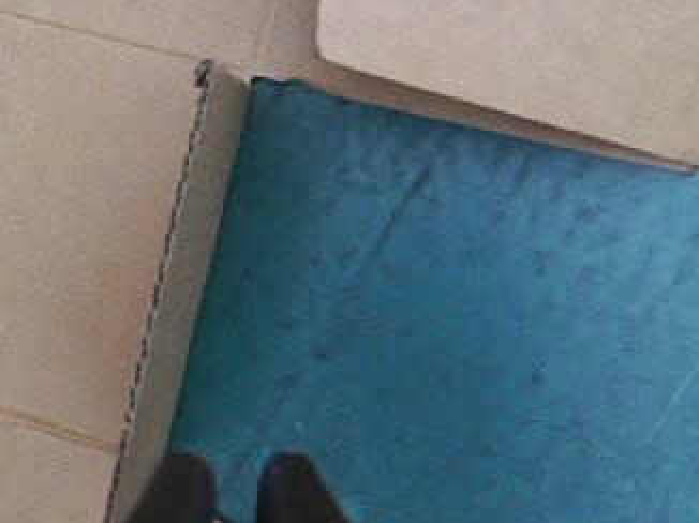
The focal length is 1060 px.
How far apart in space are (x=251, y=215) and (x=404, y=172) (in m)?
0.038

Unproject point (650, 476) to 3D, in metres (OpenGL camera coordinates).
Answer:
(0.067, -0.049, -0.252)

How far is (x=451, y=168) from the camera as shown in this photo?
25.3 centimetres

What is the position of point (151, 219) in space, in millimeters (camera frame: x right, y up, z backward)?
(-49, 10, -257)

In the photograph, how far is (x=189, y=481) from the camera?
0.353 ft

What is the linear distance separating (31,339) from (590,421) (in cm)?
13.6

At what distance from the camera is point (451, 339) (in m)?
0.254

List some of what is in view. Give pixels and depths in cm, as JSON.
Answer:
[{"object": "small upright wall", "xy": [174, 281], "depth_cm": 23.5}]

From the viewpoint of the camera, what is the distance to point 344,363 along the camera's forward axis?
0.257m

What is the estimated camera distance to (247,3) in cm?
25.4

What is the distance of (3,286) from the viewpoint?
261mm

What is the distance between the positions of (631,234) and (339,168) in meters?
0.068

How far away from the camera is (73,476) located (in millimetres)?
261

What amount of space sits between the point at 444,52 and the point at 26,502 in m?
0.152

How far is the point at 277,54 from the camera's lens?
0.835 feet
